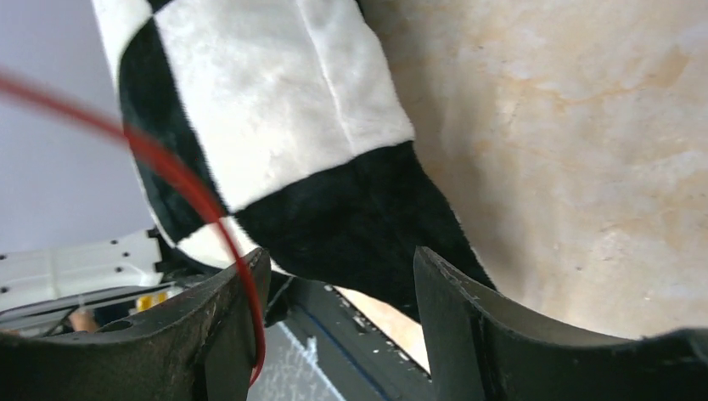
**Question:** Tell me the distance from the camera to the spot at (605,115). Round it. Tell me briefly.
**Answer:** I'd estimate 8 inches.

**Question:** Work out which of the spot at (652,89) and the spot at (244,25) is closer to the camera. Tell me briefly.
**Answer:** The closer one is the spot at (652,89).

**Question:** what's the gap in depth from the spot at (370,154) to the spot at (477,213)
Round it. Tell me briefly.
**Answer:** Around 2 inches deeper.

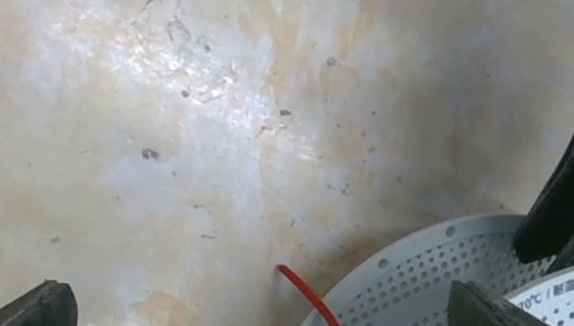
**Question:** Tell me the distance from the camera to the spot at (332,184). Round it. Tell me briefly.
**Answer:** I'd estimate 11 inches.

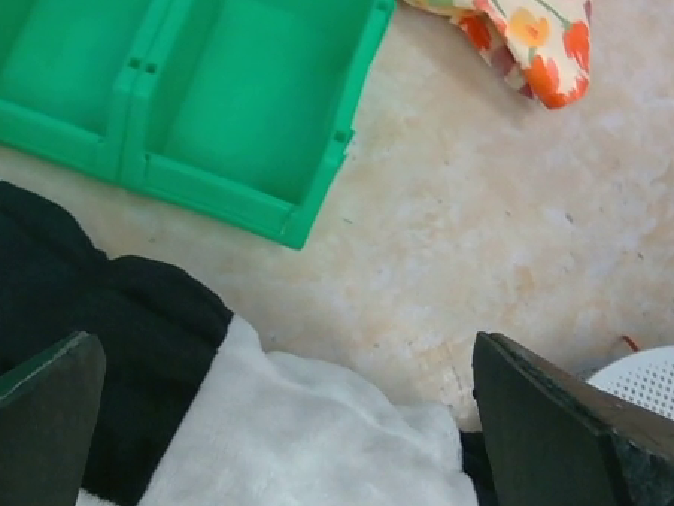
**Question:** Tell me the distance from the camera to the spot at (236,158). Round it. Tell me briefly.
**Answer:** I'd estimate 17 inches.

